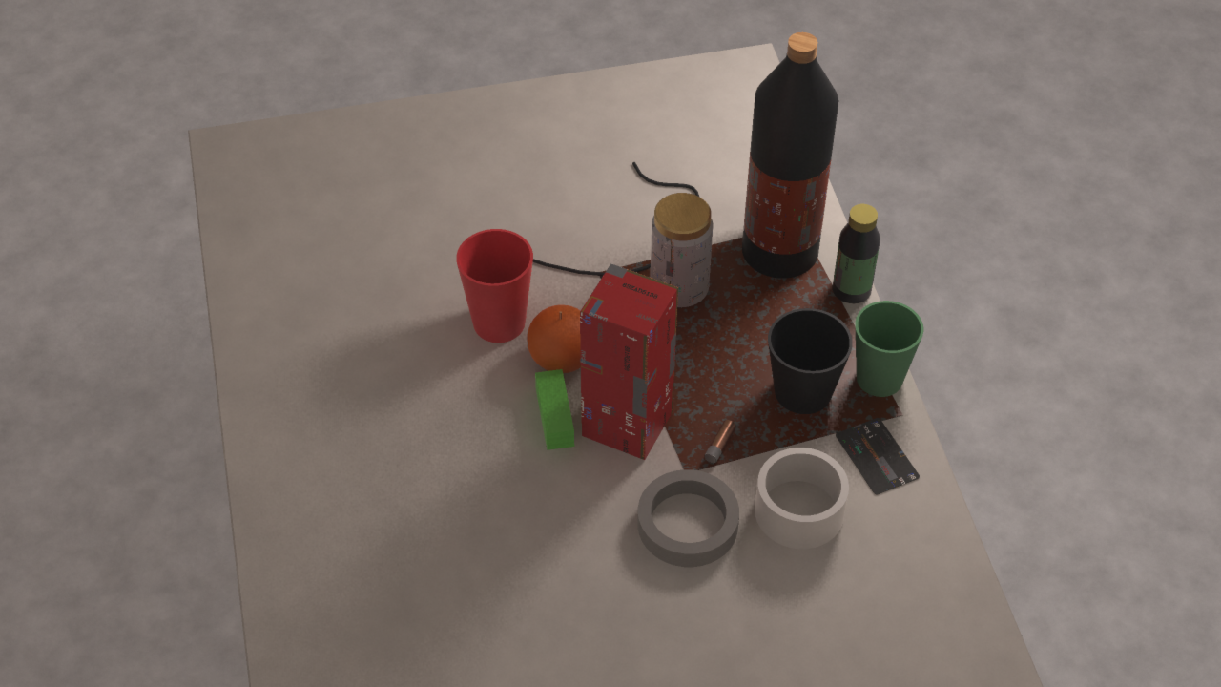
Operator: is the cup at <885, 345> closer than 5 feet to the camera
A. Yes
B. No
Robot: B.
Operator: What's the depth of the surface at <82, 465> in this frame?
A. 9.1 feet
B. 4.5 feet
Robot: A.
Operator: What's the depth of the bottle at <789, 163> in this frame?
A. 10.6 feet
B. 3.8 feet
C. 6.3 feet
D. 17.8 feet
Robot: C.
